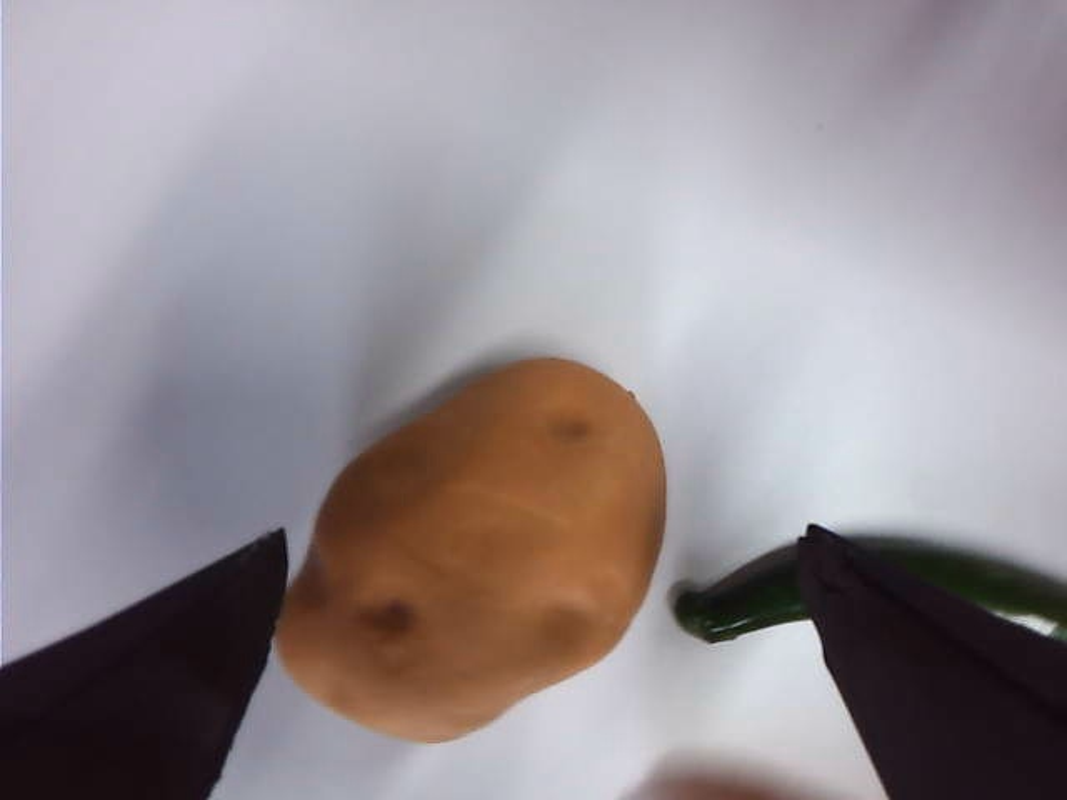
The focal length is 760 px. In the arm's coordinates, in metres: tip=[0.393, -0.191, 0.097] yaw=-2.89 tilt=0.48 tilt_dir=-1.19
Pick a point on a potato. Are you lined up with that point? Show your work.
Potato: pixel (475, 547)
Spot straight below the gripper: (549, 549)
Error right in the image ~ -0.013 m
Error up in the image ~ 0.000 m
Image right, in the arm's axes = (cos(yaw), sin(yaw)) = (cos(-2.89), sin(-2.89)) = (-0.969, -0.249)
Image up, in the arm's axes = (-sin(yaw), cos(yaw)) = (0.249, -0.969)
Move = error right * image right + error up * image up = -0.013 * (-0.969, -0.249) + 0.000 * (0.249, -0.969) = (0.013, 0.003) m
Goal = tip + move = (0.393, -0.191) + (0.013, 0.003) = (0.406, -0.188) m
Distance to move = sqrt(0.013**2 + 0.003**2) = 0.013 m
Lined up (within 0.02 m)? 0.013 < 0.02, so yes
